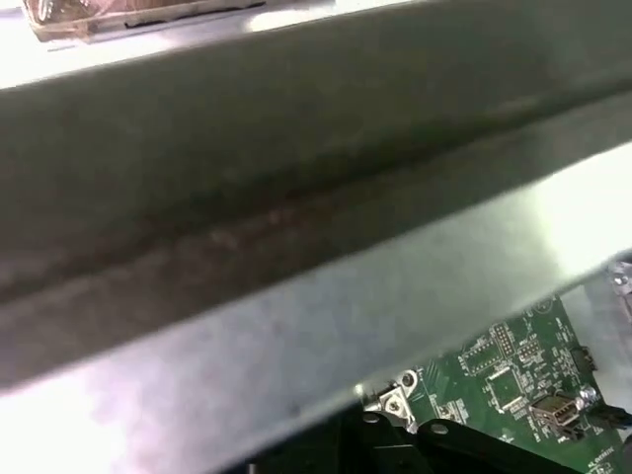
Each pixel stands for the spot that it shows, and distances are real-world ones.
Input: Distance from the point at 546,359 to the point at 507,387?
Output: The vector from the point at 507,387 to the point at 546,359 has a length of 2.7 centimeters.
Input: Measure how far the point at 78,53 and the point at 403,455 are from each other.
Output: Going straight from the point at 78,53 to the point at 403,455 covers 21.1 centimeters.
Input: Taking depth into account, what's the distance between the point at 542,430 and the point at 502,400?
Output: The estimated distance from the point at 502,400 to the point at 542,430 is 2.7 centimeters.
